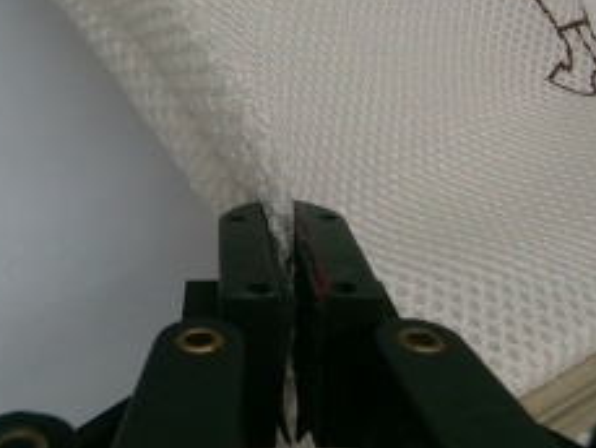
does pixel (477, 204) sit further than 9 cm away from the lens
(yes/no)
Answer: yes
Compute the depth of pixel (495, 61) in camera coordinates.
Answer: 21.9 cm
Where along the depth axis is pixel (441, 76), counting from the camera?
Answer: 20.9 cm
